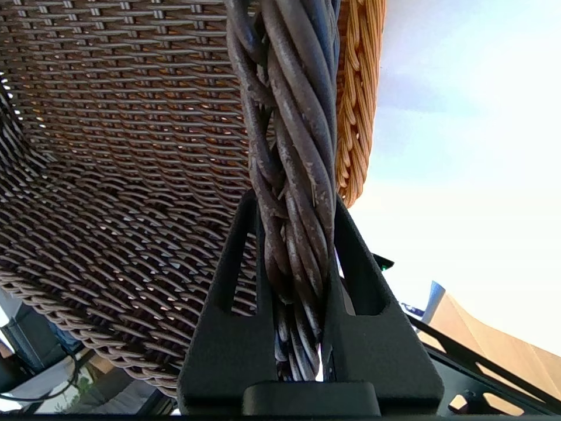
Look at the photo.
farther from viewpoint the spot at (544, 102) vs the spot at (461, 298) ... The spot at (461, 298).
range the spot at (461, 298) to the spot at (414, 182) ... 121 mm.
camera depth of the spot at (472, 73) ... 263 mm.
